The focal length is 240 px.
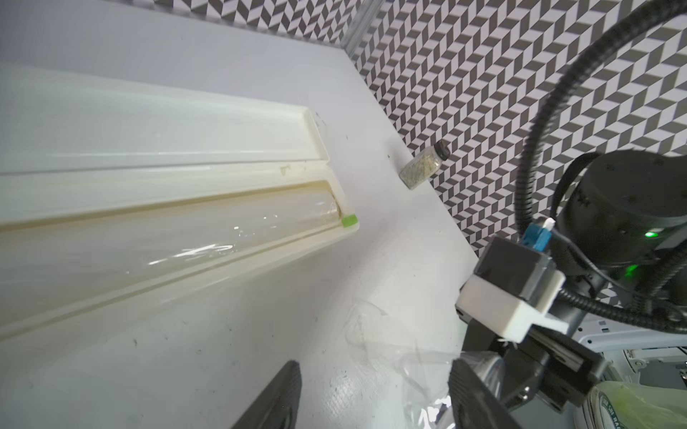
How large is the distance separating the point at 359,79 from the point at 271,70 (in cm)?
30.8

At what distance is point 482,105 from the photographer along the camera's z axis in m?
0.576

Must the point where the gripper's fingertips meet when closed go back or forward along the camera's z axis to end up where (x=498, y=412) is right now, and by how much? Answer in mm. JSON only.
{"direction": "back", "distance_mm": 31}

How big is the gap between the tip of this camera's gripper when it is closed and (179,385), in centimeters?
21.0

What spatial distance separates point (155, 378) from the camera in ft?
0.666

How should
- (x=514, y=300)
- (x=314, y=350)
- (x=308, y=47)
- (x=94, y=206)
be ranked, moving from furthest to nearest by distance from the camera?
(x=308, y=47)
(x=314, y=350)
(x=94, y=206)
(x=514, y=300)

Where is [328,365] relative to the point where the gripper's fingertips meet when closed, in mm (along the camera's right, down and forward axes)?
(-28, 120, 205)

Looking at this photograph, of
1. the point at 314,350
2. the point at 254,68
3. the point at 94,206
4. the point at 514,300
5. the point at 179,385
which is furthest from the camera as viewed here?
the point at 254,68

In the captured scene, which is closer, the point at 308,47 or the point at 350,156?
the point at 350,156

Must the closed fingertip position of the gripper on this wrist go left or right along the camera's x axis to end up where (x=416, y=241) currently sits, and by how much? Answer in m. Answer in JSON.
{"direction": "right", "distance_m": 0.139}

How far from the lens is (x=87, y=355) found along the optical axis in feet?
0.607

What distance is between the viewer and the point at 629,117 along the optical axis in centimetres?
43.7

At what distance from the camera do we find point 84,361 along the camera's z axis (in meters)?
0.183

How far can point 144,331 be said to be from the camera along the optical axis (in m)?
0.209

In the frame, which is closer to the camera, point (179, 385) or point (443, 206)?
point (179, 385)

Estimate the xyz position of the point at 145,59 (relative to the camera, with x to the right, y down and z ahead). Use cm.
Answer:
(-27.1, -19.8, 31.7)

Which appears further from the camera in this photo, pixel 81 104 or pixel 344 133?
pixel 344 133

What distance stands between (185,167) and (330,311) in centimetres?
23.4

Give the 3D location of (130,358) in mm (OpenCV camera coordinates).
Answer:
(-183, 108, 199)

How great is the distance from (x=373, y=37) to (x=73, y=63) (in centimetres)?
63.6

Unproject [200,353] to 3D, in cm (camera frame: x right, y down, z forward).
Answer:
(-14.4, 12.0, 22.9)

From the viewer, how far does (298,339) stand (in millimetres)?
291

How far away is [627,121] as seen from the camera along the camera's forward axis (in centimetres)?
44.1

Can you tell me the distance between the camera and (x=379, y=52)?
2.217 feet

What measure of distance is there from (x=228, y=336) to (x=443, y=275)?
0.419 meters

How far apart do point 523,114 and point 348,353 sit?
1.928 feet

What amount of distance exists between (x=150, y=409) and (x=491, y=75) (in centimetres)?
74.9
